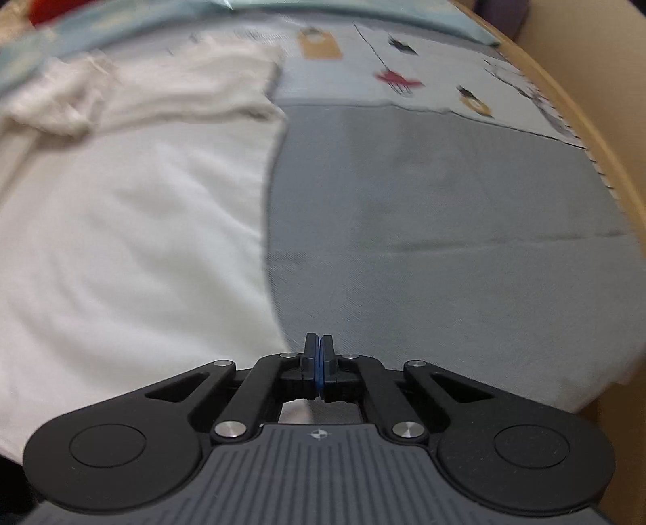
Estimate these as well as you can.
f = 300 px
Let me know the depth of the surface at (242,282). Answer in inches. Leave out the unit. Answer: 8.2
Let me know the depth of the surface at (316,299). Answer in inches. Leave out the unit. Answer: 8.2
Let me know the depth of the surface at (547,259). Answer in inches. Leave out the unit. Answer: 10.1
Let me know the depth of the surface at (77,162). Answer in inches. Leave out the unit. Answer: 9.4
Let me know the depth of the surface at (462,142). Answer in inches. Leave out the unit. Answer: 12.5
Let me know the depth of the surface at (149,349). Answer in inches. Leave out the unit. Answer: 6.9
